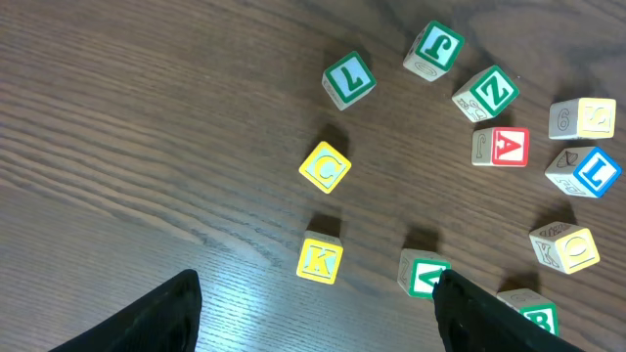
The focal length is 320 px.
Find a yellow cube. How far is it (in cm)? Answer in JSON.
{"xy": [325, 167], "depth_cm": 24.0}
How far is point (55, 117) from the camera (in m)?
0.261
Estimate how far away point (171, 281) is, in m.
0.084
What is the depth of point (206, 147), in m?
0.266
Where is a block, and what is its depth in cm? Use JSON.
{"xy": [583, 171], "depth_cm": 24.7}
